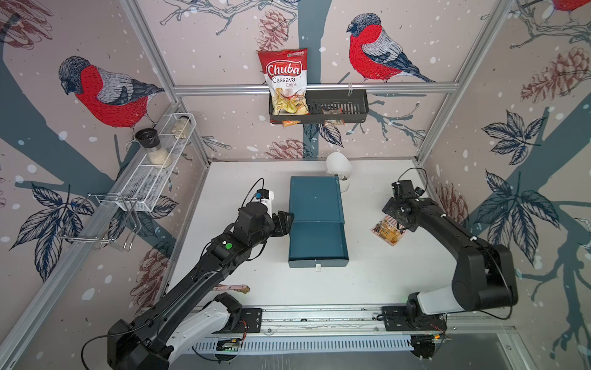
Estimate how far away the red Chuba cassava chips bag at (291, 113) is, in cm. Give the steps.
Physical size: about 14.2 cm
Endpoints: (273, 113), (309, 113)
Size in the image = 309 - 273 = 36 px
Focal length: about 220 px
Distance = focal length * physical size / size in the image = 220 * 14.2 / 36 = 86.8 cm
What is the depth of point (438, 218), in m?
0.57
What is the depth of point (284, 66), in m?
0.82
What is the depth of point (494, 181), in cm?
79.2
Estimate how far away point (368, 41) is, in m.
0.84
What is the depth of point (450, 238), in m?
0.51
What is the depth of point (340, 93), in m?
0.94
